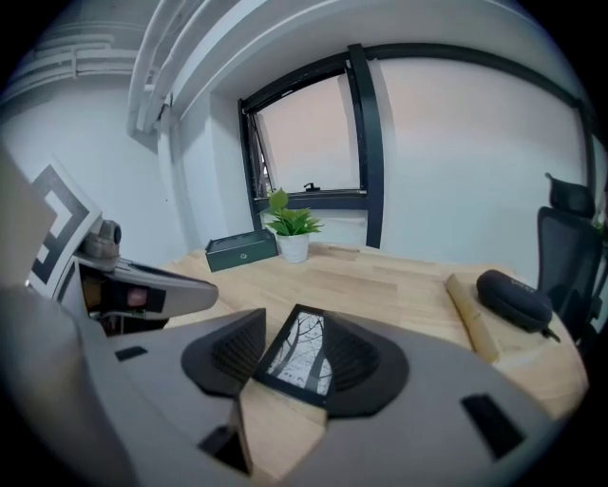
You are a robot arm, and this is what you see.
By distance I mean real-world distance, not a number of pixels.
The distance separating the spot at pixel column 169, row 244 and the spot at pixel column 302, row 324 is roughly 159 centimeters.
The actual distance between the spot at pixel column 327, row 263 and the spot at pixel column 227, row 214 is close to 81 centimeters.
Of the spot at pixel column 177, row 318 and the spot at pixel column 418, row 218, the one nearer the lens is the spot at pixel column 177, row 318.
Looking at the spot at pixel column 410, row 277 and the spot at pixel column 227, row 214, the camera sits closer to the spot at pixel column 410, row 277.
